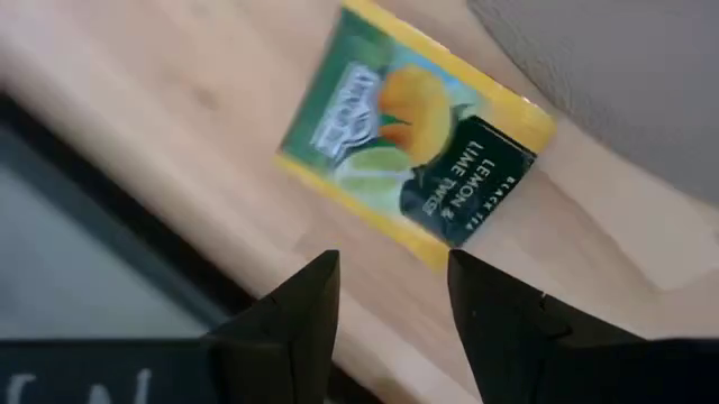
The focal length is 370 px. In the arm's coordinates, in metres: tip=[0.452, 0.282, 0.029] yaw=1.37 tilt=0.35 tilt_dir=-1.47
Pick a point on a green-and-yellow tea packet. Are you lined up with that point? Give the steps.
Green-and-yellow tea packet: pixel (410, 168)
Going straight down, the gripper lands at: (416, 223)
Error right in the image: about -0.003 m
Error up in the image: about 0.022 m
Image right, in the arm's axes = (cos(yaw), sin(yaw)) = (cos(1.37), sin(1.37)) = (0.199, 0.980)
Image up, in the arm's axes = (-sin(yaw), cos(yaw)) = (-0.980, 0.199)
Move = error right * image right + error up * image up = -0.003 * (0.199, 0.980) + 0.022 * (-0.980, 0.199) = (-0.022, 0.001) m
New position = tip + move = (0.452, 0.282) + (-0.022, 0.001) = (0.430, 0.283) m
Length of the move = sqrt((-0.022)^2 + 0.001^2) = 0.022 m
Lined up (within 0.02 m)? 0.022 >= 0.02, so no
